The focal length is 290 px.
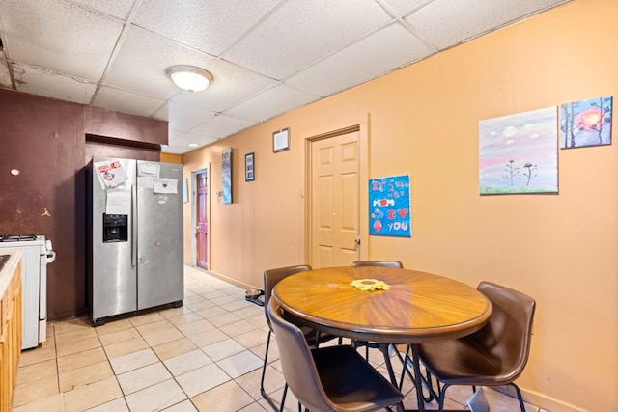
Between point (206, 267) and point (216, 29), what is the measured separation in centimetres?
492

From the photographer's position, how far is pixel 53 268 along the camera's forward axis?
336 centimetres

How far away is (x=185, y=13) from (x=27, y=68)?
1.92 meters

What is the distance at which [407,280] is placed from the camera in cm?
187

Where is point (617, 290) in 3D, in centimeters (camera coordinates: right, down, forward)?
(180, 50, 168)

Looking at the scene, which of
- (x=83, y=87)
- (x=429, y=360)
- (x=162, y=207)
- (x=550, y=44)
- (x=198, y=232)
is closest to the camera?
(x=429, y=360)

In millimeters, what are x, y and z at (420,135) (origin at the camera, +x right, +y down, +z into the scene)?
(980, -619, 2525)

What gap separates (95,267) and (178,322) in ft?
3.60

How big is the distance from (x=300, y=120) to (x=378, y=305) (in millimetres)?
2800

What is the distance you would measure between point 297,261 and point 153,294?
72.6 inches

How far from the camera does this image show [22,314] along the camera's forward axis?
259 cm

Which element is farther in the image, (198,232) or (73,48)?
(198,232)

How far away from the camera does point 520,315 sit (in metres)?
1.48

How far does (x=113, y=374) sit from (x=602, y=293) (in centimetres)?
345

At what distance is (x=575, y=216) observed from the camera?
180 centimetres

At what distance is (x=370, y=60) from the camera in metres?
2.51

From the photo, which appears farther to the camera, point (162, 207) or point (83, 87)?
point (162, 207)

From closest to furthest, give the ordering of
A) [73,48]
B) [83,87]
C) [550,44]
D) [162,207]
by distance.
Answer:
[550,44], [73,48], [83,87], [162,207]

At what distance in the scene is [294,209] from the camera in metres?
3.75

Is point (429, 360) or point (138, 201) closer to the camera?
point (429, 360)

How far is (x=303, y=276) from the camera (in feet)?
6.51

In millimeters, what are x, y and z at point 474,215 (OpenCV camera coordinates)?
(1273, 74, 2209)

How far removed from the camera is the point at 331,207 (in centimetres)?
338
